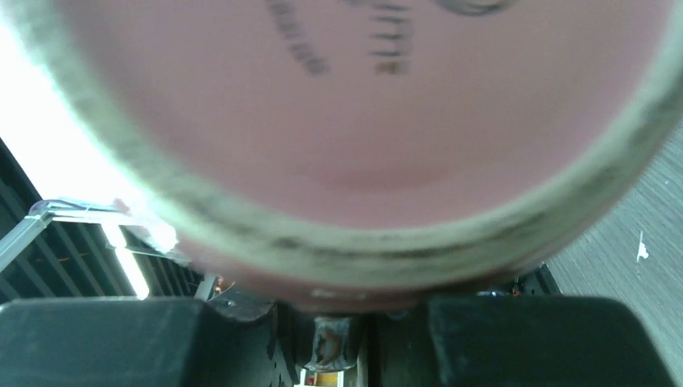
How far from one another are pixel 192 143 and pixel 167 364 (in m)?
0.039

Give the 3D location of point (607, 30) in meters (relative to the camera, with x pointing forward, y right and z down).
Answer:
(0.062, 0.049, -0.030)

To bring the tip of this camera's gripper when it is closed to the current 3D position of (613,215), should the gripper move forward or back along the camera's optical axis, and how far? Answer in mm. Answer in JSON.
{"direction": "forward", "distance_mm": 138}

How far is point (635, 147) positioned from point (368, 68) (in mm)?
50

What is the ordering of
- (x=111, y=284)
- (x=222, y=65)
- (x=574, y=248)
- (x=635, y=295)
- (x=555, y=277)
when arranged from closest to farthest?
1. (x=222, y=65)
2. (x=635, y=295)
3. (x=574, y=248)
4. (x=555, y=277)
5. (x=111, y=284)

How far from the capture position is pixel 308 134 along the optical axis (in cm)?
6.4

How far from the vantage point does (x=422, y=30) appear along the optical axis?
0.063 meters

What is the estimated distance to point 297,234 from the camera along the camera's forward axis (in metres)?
0.062

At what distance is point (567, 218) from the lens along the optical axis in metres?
0.062

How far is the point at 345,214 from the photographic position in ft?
0.206

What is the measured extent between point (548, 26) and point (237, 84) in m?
0.058

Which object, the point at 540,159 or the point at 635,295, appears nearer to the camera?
the point at 540,159

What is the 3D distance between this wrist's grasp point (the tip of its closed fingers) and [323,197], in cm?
8.8

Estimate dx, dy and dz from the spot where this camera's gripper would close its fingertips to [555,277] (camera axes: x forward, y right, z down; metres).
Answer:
(0.210, 0.230, 0.065)

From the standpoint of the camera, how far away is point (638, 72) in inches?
2.41

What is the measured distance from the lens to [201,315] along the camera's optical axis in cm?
4.0

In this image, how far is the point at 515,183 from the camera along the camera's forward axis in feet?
0.207

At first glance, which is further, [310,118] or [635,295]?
[635,295]

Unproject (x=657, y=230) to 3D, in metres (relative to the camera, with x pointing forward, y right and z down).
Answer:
(0.247, 0.229, 0.024)

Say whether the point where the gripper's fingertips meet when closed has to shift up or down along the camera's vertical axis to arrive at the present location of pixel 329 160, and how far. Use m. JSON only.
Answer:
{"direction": "up", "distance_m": 0.025}

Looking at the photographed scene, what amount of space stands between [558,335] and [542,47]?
54 millimetres

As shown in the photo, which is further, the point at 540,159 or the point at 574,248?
the point at 574,248

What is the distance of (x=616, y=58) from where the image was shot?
0.204ft

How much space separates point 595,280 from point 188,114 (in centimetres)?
36.1

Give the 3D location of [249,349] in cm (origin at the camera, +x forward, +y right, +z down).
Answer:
(5.3, -1.3, 2.3)

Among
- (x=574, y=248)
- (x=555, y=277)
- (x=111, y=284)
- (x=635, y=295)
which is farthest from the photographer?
(x=111, y=284)
